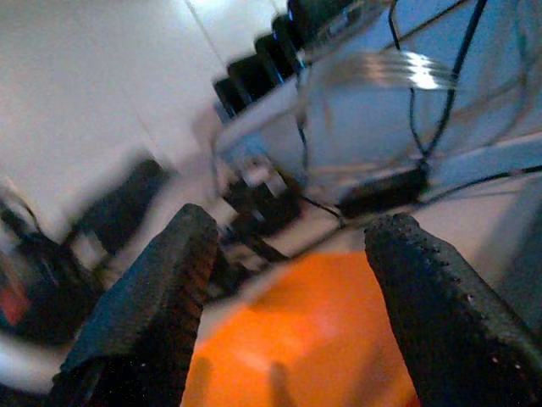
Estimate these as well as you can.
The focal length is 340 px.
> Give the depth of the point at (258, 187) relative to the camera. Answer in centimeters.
64.5 cm.
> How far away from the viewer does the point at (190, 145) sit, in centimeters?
81.8 cm.
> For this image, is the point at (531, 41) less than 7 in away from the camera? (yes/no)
No.
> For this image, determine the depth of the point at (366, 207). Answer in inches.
19.6 in.
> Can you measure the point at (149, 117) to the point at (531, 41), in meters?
0.712 m.
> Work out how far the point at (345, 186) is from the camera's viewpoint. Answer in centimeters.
58.3 cm.
